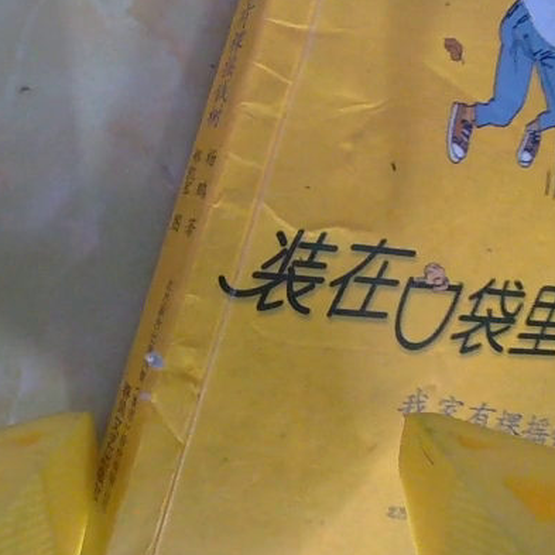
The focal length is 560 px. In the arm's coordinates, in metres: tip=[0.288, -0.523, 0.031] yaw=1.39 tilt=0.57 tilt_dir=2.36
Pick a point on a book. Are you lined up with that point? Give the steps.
Book: at (434, 199)
Spot straight below the gripper: (247, 404)
Offset right in the picture ≈ 0.034 m
Offset up in the picture ≈ 0.036 m
Picture right, in the arm's axes = (cos(yaw), sin(yaw)) = (cos(1.39), sin(1.39)) = (0.180, 0.984)
Picture up, in the arm's axes = (-sin(yaw), cos(yaw)) = (-0.984, 0.180)
Move = offset right · picture right + offset up · picture up = 0.034 · (0.180, 0.984) + 0.036 · (-0.984, 0.180) = (-0.029, 0.040) m
Target = tip + move = (0.288, -0.523) + (-0.029, 0.040) = (0.259, -0.483) m
Distance to move = √((-0.029)² + 0.040²) = 0.049 m
Lined up (within 0.02 m)? 0.049 ≥ 0.02, so no
